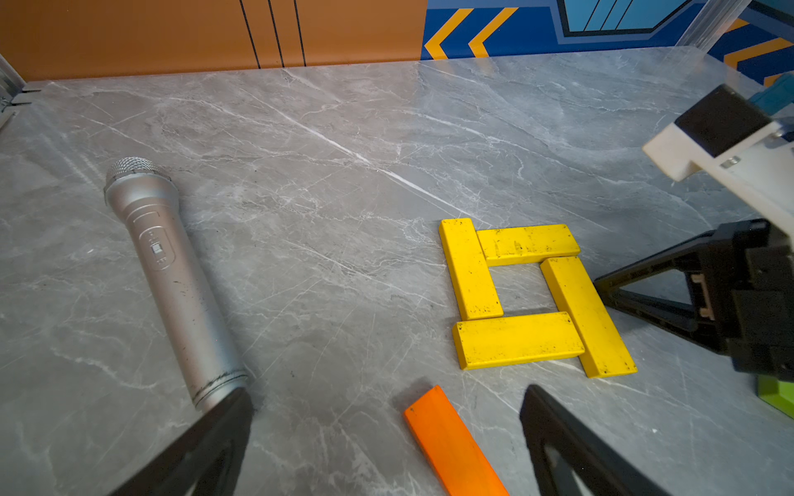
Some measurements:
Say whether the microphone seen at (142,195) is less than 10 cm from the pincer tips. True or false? False
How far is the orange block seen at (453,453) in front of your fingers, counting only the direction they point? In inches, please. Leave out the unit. 1.3
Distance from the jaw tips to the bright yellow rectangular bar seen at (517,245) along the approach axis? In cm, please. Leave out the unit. 16.0
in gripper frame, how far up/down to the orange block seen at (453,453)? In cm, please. down 9.4
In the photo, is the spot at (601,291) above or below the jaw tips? Above
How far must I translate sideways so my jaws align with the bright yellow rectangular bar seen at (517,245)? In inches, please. right 4.5
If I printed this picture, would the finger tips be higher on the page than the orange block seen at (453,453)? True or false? True
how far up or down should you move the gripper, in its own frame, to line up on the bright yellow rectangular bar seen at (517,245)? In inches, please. down 1.1
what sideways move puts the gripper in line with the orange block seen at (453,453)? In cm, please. right 3.9
